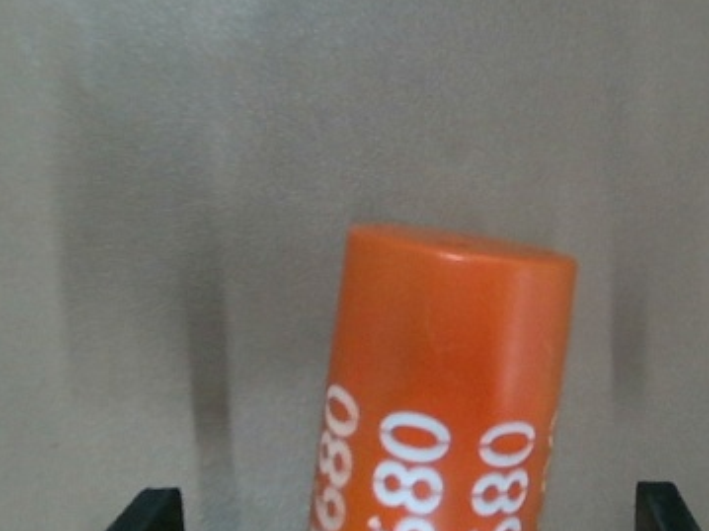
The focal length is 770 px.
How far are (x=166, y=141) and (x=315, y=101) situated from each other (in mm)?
32

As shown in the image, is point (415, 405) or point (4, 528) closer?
point (415, 405)

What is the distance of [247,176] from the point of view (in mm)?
169

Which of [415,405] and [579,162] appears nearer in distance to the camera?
[415,405]

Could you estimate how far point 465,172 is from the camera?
0.551 ft

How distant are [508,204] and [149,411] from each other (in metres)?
0.091

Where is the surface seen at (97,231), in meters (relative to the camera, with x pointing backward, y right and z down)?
(-0.171, -0.054, -0.008)

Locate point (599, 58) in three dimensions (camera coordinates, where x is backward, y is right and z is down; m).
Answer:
(-0.164, 0.055, -0.047)

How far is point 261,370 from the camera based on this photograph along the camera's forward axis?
0.175m

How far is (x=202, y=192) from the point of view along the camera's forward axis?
0.557 feet

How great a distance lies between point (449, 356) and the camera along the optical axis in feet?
0.432

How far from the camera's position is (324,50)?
16.5 centimetres

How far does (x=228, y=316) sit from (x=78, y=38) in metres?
0.066

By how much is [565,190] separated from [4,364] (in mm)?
127

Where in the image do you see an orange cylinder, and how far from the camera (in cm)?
[437,460], 13.4 cm

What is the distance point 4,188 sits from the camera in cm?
17.0

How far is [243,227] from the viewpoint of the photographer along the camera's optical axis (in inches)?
6.72
